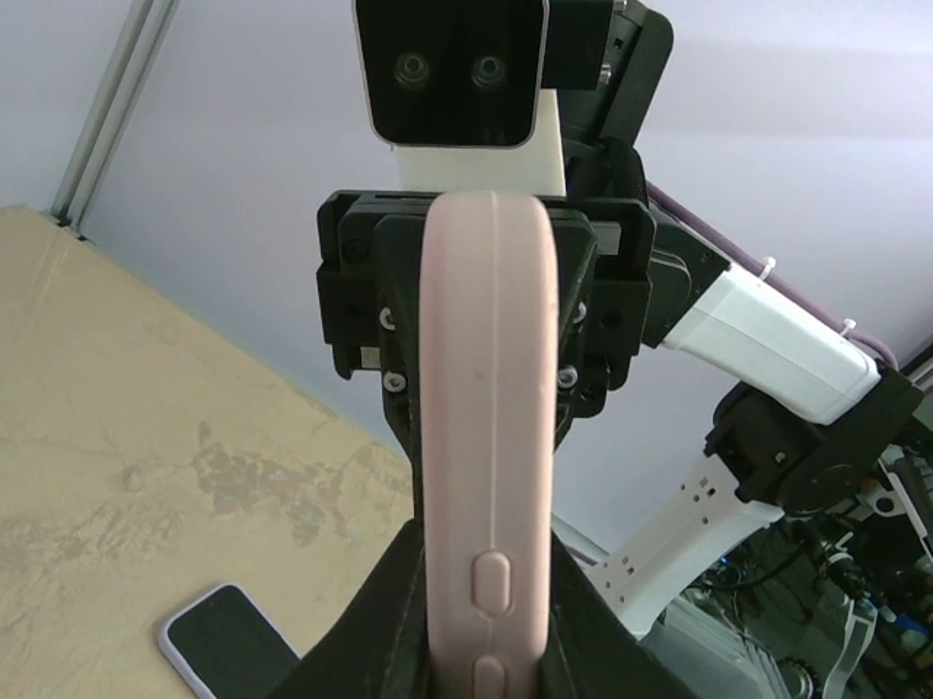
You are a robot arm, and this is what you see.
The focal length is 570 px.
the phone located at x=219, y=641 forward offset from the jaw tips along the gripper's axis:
22.1cm.
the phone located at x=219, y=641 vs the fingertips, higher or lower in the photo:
Lower.
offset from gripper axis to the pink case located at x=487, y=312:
Right 0.1cm / up 5.4cm.
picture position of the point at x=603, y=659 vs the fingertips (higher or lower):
Lower.
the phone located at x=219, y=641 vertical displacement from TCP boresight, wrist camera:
Down 31.6cm.
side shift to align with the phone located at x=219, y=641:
Left 19.5cm.
